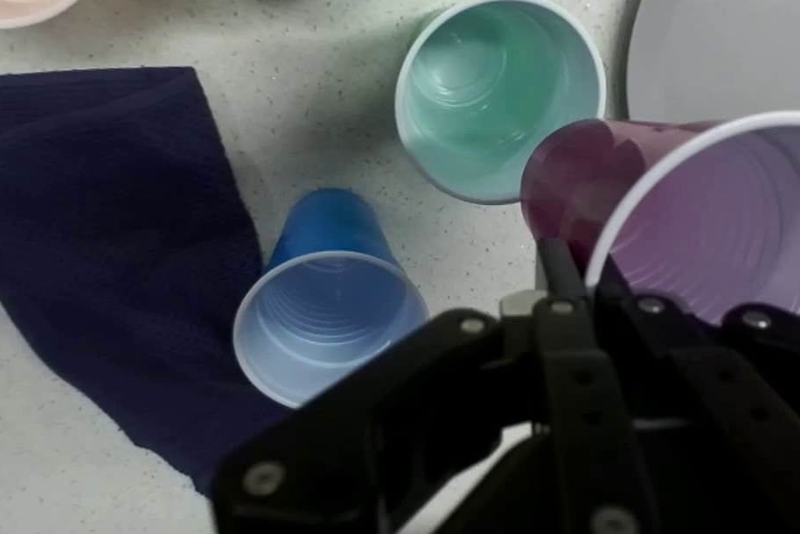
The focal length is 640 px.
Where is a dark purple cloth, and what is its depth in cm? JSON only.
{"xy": [66, 182], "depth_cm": 34.9}
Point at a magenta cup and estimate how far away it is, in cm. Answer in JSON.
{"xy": [754, 208], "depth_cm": 21.2}
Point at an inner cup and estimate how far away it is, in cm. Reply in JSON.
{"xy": [502, 80], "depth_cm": 36.5}
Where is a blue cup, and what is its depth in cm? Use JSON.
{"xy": [334, 305], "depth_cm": 35.0}
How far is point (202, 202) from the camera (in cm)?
37.0
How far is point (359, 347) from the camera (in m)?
0.347
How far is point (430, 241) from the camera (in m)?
0.420
